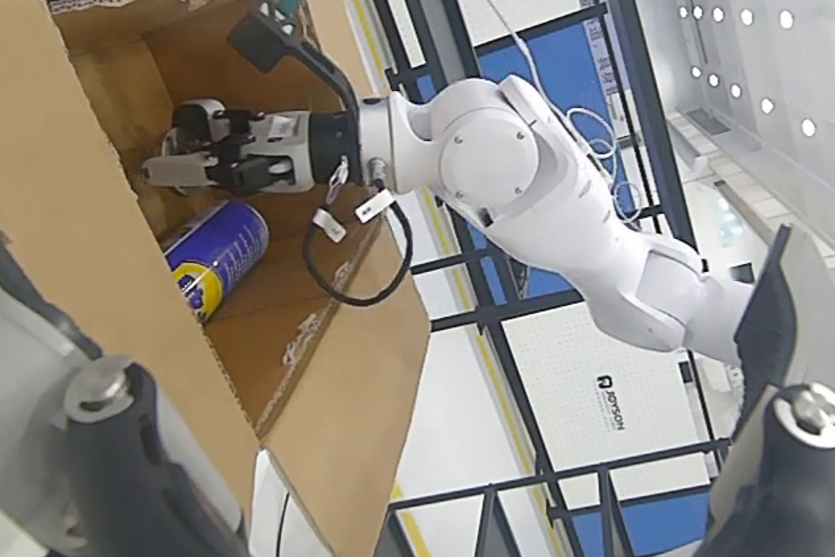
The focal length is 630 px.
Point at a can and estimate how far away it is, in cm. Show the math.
Position in the image: (211, 255)
Edges: (187, 224), (242, 279)
Size in the image = sqrt((242 - 187)^2 + (279 - 224)^2) = 78 px
Real size: about 6.0 cm
Depth = focal length * real size / size in the image = 630 * 6.0 / 78 = 48.5 cm
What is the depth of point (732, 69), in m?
6.316
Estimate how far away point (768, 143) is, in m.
6.257
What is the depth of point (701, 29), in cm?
625.6
